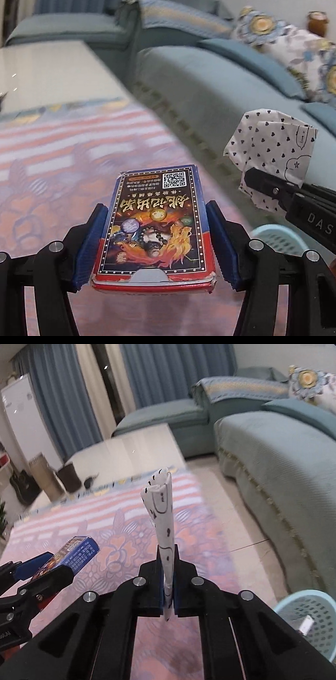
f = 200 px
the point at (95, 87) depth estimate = 47 cm.
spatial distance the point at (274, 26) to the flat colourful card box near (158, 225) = 130 cm.
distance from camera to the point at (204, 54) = 91 cm.
